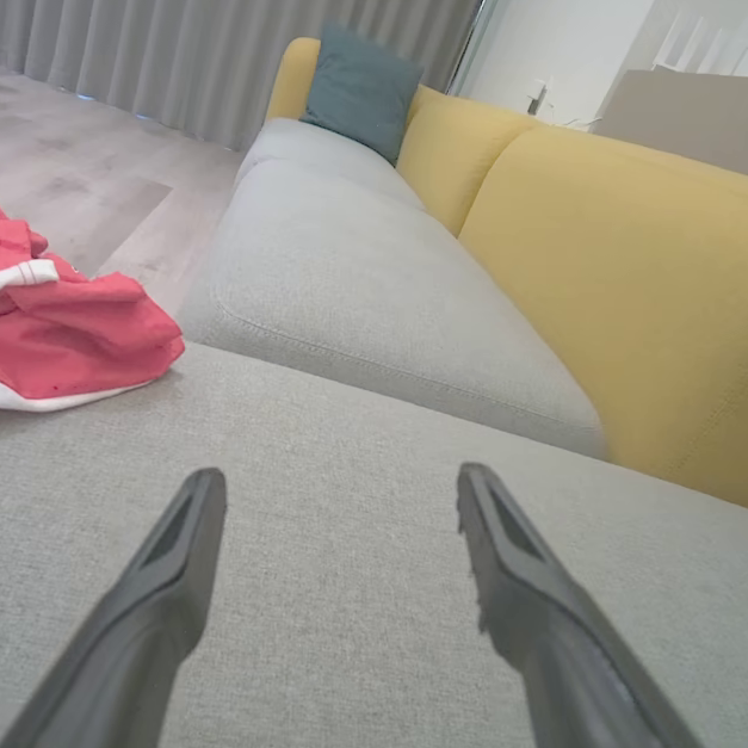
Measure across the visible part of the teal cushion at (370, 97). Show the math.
True size: about 42.9 cm
Endpoints: (315, 71), (406, 114)
Size in the image = sqrt((406 - 315)^2 + (114 - 71)^2) = 101 px
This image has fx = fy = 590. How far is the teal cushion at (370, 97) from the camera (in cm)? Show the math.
Distance from the camera = focal length * true size / size in the image = 590 * 42.9 / 101 = 250.6 cm
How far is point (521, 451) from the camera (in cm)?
49.9
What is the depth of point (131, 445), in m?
0.322
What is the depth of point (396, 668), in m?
0.258
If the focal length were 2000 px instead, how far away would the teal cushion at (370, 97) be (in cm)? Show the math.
Distance from the camera = focal length * true size / size in the image = 2000 * 42.9 / 101 = 849.5 cm
